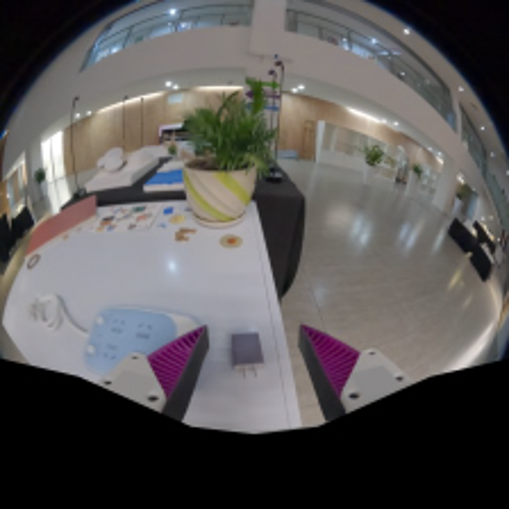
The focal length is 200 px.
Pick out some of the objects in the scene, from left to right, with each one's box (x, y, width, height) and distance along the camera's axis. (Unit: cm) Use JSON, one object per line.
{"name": "blue power strip", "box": [86, 309, 91, 66], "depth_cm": 20.0}
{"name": "sticker sheet", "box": [93, 202, 68, 32], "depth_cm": 50.8}
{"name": "blue book", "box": [143, 170, 41, 21], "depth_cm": 74.2}
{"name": "sticker sheet", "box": [155, 202, 36, 28], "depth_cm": 52.9}
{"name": "brown wooden puzzle piece", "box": [175, 227, 20, 14], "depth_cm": 46.1}
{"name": "striped plant pot", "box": [184, 166, 73, 59], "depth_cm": 40.7}
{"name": "green potted plant", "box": [184, 80, 91, 147], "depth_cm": 34.6}
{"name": "round wooden coaster", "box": [220, 234, 23, 14], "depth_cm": 44.8}
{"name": "green potted plant", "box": [364, 145, 20, 39], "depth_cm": 366.8}

